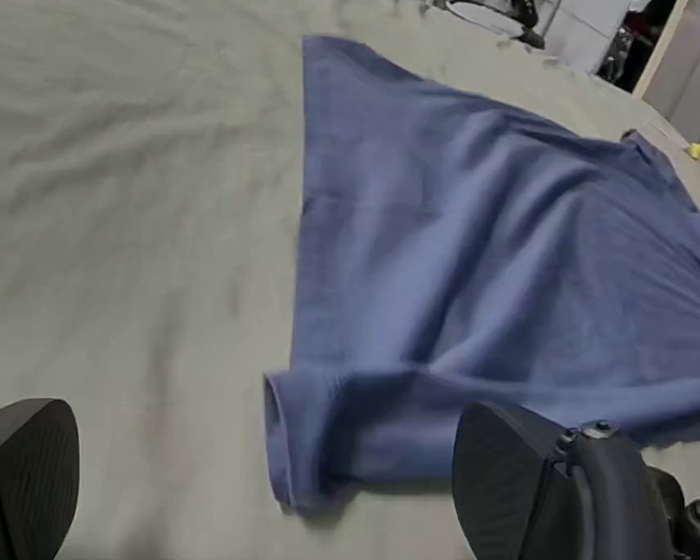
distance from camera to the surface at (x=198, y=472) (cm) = 14.8
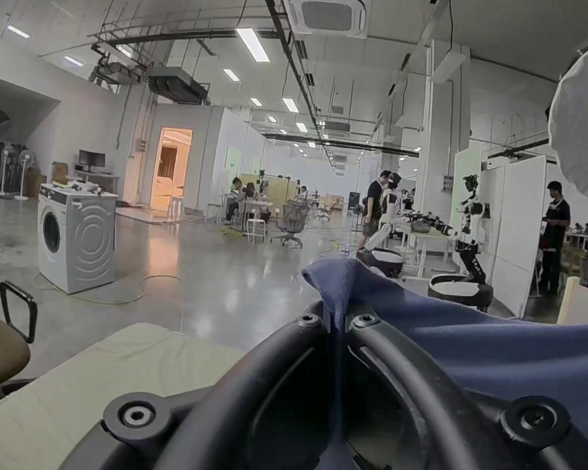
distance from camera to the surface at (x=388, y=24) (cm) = 484.3
